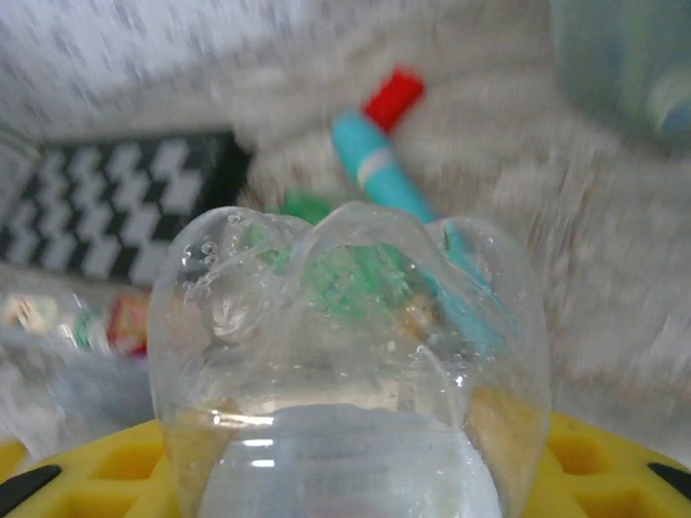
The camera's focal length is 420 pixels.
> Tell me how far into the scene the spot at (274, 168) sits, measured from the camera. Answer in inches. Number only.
17.5
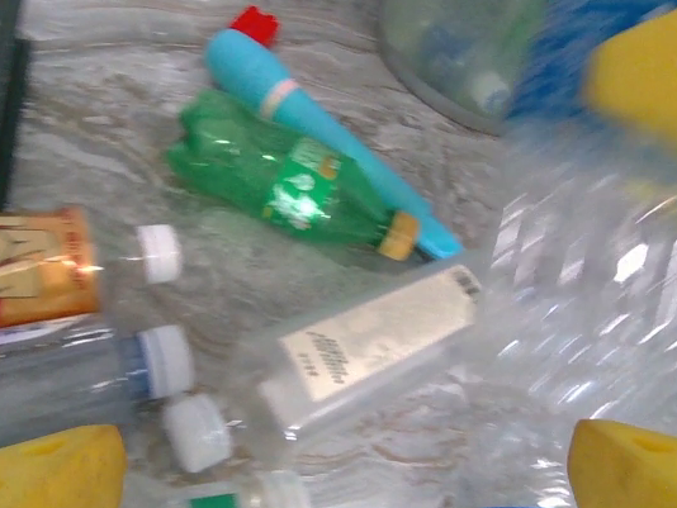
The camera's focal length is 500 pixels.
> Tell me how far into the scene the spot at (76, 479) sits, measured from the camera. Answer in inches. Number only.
3.1
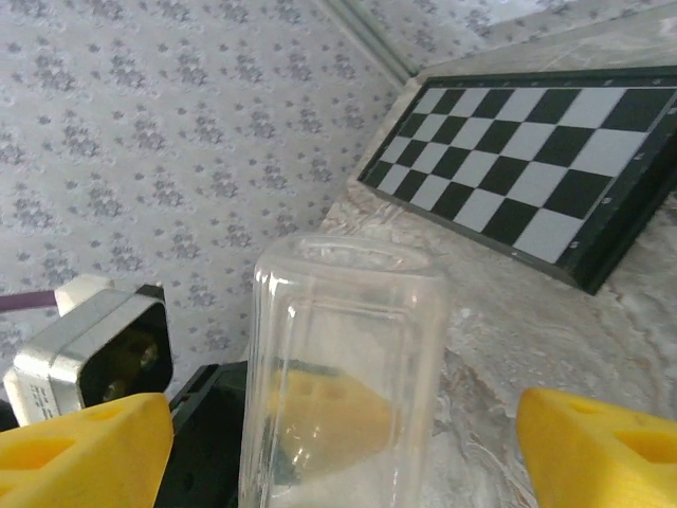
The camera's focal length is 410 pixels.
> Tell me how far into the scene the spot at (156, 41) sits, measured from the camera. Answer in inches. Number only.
22.5
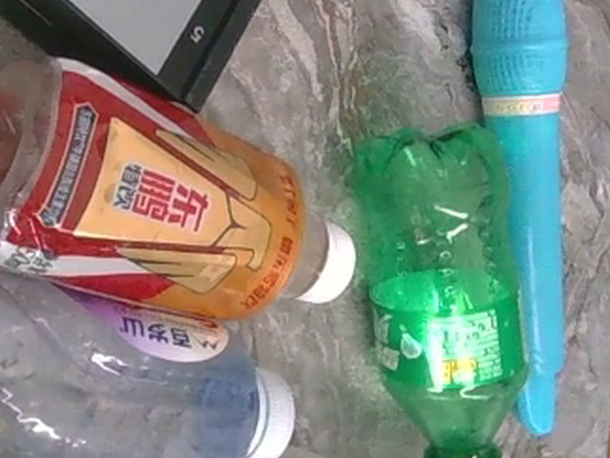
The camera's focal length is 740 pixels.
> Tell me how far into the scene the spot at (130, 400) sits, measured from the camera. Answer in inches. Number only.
7.8
